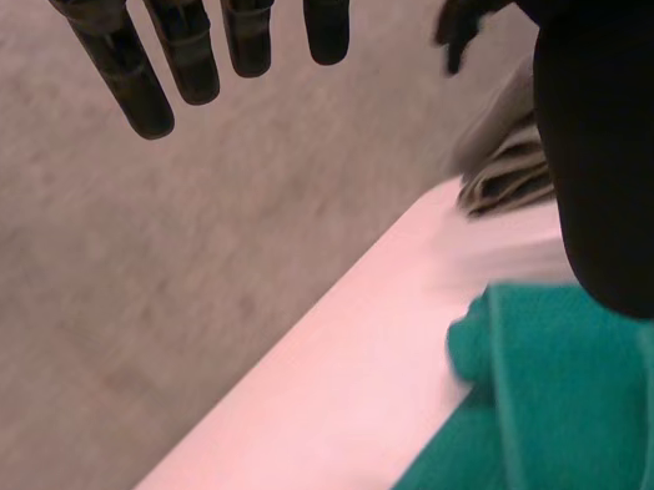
Input: From the green cloth at <589, 429>, how far is the desk at <316, 417>? [mm] Answer in JSON.
Output: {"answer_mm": 257}
Input: Depth estimate for the green cloth at <589, 429>, please. [mm] Answer in JSON.
Output: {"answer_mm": 260}
Input: Where along the depth axis is the desk at <316, 417>, counting from the camera? [mm] Answer in JSON.
Output: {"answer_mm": 459}
Input: Is the spot at pixel <481, 259> located more distant from the camera compared to the spot at pixel <471, 221>? Answer in JSON.
Output: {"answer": false}
Input: What is the distance between the camera and the spot at pixel <310, 109>? [mm] Answer in JSON.
Output: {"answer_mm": 831}
